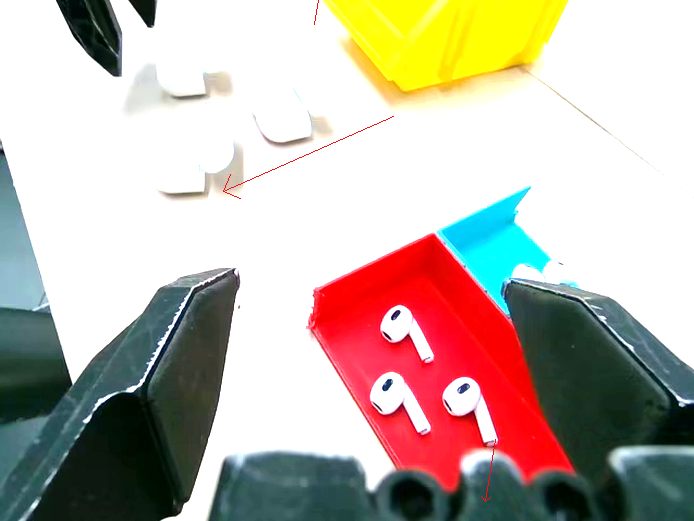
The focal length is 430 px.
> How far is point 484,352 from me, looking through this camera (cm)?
20.5 cm.
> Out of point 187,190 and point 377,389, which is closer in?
Point 377,389.
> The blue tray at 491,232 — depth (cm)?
24.7 cm.
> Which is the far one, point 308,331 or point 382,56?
Point 382,56.
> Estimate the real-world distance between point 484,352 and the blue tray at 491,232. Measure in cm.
7.5 cm.
